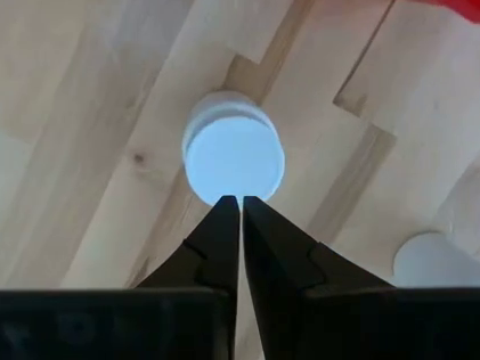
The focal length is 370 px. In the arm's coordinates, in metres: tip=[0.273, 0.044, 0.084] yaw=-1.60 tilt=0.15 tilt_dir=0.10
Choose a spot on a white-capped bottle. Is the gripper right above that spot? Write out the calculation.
White-capped bottle: pixel (233, 161)
Where the gripper would land: (239, 178)
Offset right in the picture: about -0.003 m
Offset up in the picture: about 0.008 m
Picture right, in the arm's axes = (cos(yaw), sin(yaw)) = (cos(-1.60), sin(-1.60)) = (-0.029, -1.000)
Picture up, in the arm's axes = (-sin(yaw), cos(yaw)) = (1.000, -0.029)
Move = offset right * picture right + offset up * picture up = -0.003 * (-0.029, -1.000) + 0.008 * (1.000, -0.029) = (0.008, 0.003) m
Goal = tip + move = (0.273, 0.044) + (0.008, 0.003) = (0.281, 0.047) m
Length of the move = sqrt(0.008^2 + 0.003^2) = 0.009 m
Lined up (within 0.02 m)? 0.009 < 0.02, so yes
